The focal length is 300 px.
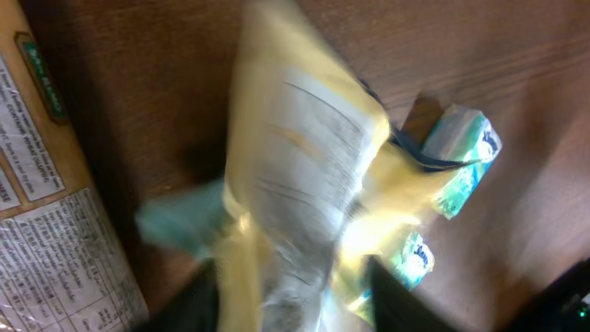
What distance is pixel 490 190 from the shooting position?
0.297 metres

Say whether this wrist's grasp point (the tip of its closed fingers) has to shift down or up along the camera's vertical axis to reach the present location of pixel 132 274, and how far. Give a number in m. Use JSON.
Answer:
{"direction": "down", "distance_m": 0.021}

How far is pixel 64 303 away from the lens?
0.403 feet

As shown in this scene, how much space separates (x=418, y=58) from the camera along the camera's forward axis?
0.213 m

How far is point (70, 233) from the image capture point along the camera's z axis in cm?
12.0

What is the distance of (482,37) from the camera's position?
0.236 meters

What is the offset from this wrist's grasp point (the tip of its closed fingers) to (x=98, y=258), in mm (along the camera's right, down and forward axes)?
(-87, 7, 36)

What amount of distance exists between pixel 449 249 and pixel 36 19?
0.339 metres

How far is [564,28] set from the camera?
0.280 meters

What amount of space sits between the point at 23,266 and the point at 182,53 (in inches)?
4.33

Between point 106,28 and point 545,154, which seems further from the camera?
point 545,154

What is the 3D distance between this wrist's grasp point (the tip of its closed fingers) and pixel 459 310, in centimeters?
32.6

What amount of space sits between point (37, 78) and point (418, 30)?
0.215 metres

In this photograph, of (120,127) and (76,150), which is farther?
(120,127)

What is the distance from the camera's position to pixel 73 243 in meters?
0.122

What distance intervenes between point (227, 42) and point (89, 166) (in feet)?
0.299

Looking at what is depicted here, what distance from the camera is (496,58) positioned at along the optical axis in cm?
25.0

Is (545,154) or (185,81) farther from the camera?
(545,154)

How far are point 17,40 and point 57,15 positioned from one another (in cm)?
2.8

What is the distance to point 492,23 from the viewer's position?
237 mm

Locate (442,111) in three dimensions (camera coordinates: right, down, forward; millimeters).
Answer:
(116, -45, 238)

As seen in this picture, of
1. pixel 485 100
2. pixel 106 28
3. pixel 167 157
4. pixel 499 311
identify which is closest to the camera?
pixel 106 28

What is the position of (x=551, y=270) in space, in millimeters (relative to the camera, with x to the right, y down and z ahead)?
(360, 146, 417)

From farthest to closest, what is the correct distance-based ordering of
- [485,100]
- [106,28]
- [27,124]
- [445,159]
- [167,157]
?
[485,100]
[445,159]
[167,157]
[106,28]
[27,124]

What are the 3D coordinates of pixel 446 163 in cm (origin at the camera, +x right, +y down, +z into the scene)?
(10.9, -0.2, 21.6)

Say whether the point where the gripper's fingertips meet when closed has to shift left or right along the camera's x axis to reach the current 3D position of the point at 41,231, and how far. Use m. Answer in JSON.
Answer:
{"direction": "left", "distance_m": 0.096}

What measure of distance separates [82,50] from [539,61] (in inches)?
14.04
